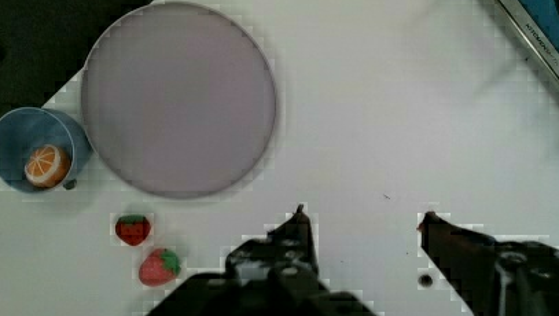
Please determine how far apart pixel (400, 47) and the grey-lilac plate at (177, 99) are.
roughly 30.6 cm
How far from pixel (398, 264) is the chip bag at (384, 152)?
not in this picture
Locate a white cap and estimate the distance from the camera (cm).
no white cap visible
